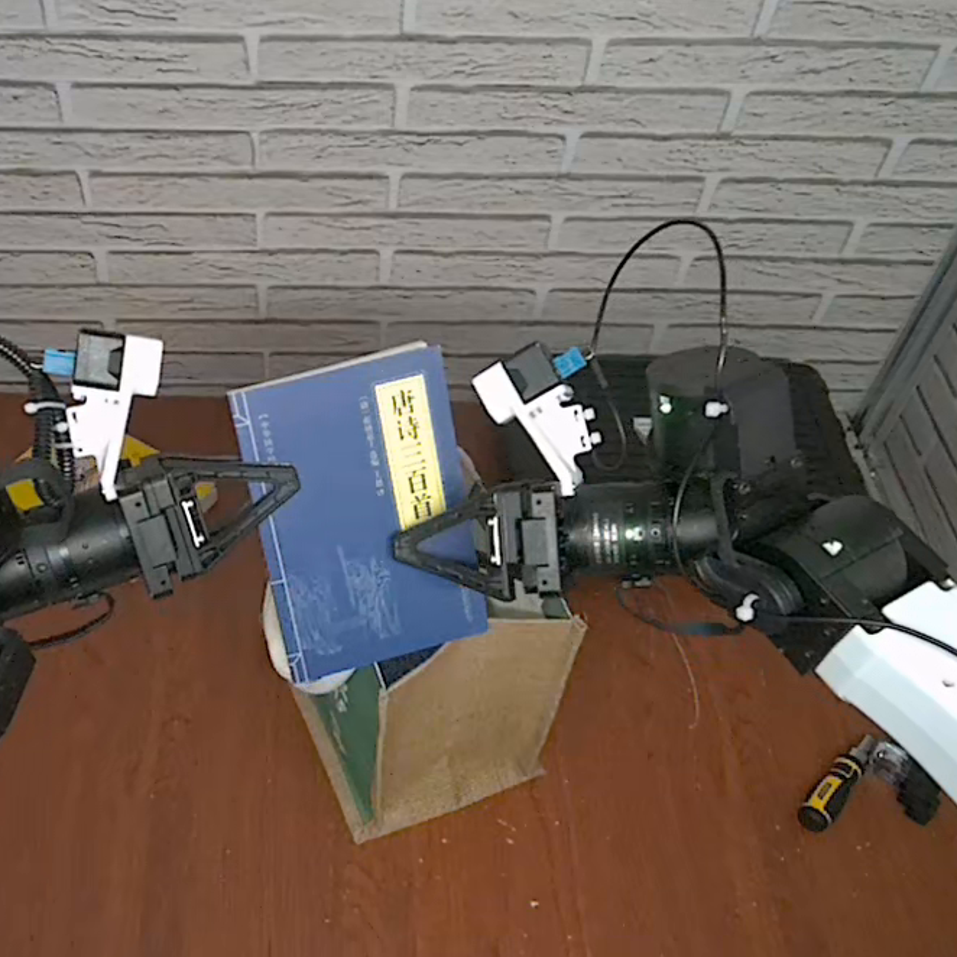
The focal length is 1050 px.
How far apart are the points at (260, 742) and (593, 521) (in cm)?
47.6
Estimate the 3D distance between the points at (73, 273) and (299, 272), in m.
0.24
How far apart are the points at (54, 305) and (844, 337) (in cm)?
89.1
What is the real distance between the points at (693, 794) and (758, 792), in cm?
6.0
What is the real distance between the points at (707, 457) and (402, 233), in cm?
61.7
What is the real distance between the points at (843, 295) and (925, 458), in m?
0.21
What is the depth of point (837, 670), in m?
0.50
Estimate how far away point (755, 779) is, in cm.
95.2
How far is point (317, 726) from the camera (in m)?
0.97
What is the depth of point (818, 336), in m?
1.18
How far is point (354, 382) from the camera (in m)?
0.61
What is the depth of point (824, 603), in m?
0.50
